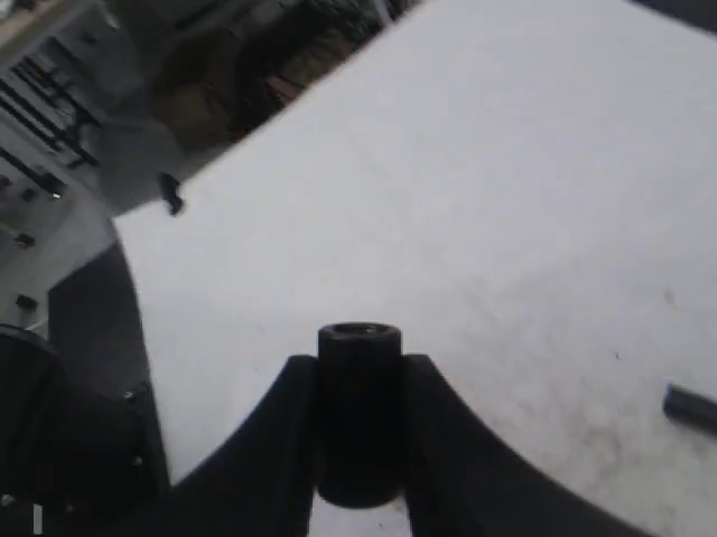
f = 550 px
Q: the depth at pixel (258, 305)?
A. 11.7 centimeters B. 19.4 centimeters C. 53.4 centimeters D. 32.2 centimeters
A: C
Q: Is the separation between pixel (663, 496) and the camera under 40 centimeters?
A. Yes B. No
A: A
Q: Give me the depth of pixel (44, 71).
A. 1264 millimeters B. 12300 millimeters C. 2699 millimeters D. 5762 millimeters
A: C
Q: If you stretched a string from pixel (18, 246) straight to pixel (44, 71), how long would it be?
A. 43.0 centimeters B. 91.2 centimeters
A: B
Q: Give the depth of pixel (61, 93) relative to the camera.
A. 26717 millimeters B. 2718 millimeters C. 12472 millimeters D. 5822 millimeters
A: B
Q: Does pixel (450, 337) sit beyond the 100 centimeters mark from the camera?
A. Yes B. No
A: B
